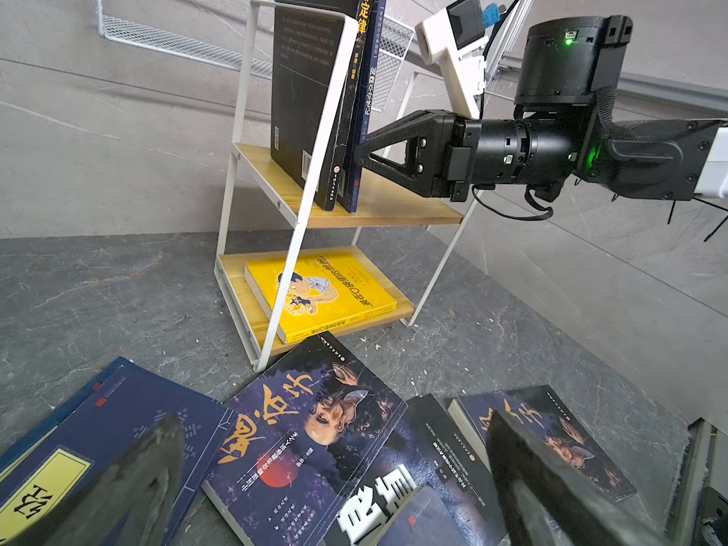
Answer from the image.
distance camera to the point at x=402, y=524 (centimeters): 27.8
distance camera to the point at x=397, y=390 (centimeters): 44.3
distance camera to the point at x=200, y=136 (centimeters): 50.1
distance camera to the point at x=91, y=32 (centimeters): 35.4
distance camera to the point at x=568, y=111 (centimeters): 28.5
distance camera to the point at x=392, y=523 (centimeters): 27.5
